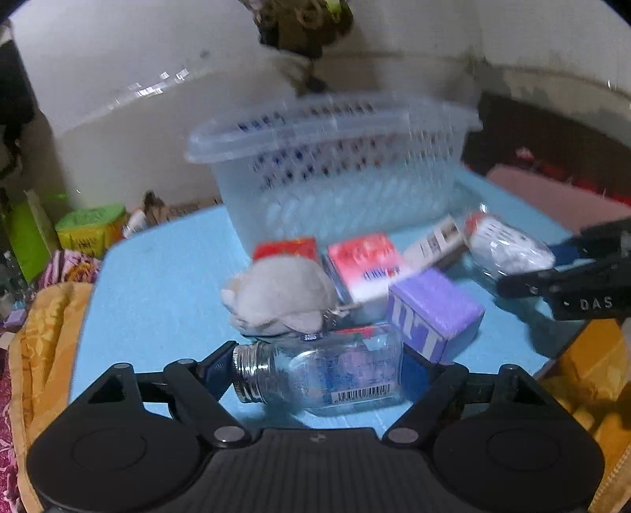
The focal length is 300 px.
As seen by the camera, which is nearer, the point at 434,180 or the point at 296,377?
the point at 296,377

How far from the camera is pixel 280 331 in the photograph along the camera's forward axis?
156 millimetres

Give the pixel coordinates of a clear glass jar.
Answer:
(327, 367)

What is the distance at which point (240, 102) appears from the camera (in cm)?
83.8

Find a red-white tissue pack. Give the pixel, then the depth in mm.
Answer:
(365, 263), 219 mm

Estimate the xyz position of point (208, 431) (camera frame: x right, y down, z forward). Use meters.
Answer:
(-0.026, 0.036, 0.060)

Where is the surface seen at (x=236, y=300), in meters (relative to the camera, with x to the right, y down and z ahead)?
(-0.048, 0.012, 0.175)

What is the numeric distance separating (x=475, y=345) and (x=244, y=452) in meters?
0.183

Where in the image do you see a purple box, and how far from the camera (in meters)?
(434, 312), 0.162 meters

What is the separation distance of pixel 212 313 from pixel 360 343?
0.504 ft

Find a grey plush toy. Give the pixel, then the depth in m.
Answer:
[282, 296], 0.162 m

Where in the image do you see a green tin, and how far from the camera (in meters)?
(89, 229), 0.747 meters

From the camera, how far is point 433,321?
0.159m

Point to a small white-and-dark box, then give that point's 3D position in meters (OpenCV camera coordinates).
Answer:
[436, 243], at (0.091, -0.028, 0.206)

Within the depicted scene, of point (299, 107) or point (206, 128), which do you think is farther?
point (299, 107)

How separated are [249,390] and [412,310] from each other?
10.5cm

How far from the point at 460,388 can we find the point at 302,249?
18.7cm

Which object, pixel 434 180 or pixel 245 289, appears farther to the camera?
pixel 434 180

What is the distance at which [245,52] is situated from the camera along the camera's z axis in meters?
0.735

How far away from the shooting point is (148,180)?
0.884 meters

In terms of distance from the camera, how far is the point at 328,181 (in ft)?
0.781

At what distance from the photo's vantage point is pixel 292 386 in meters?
0.120

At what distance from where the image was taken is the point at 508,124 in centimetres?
89.8
